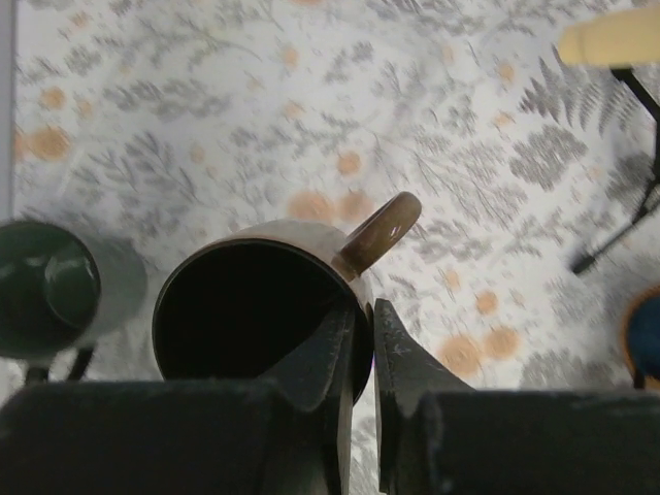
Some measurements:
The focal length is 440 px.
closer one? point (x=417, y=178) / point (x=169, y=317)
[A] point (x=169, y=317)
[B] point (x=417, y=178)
A

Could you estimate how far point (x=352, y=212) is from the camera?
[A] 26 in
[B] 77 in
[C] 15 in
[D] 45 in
C

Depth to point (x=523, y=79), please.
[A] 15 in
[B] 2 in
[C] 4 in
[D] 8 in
A

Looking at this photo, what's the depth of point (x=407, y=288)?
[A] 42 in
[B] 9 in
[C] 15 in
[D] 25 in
C

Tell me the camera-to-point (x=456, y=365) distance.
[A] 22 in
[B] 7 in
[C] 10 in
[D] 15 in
D

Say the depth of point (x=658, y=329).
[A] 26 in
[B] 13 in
B

